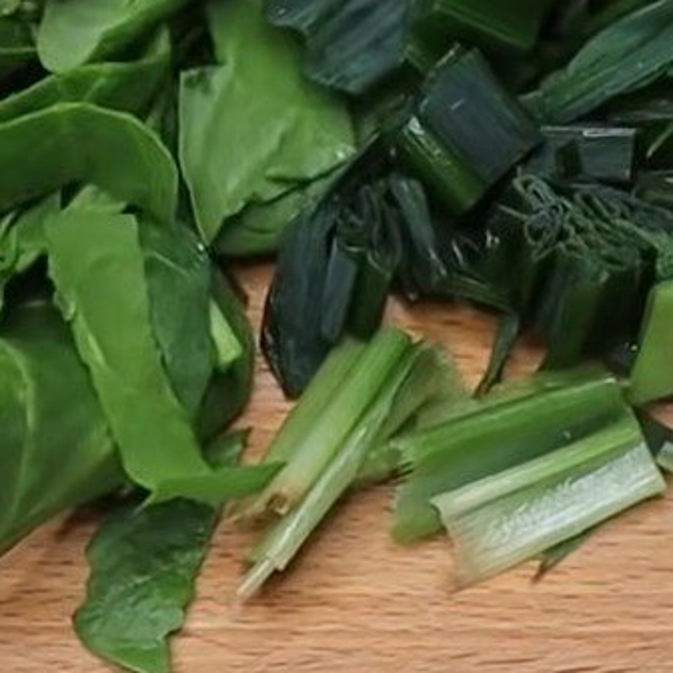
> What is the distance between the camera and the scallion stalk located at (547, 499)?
20.3 inches
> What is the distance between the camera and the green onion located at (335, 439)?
20.4 inches
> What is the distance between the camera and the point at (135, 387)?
19.9 inches
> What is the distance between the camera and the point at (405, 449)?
20.4 inches
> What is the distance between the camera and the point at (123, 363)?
19.9 inches
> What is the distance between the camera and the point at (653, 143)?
21.0 inches
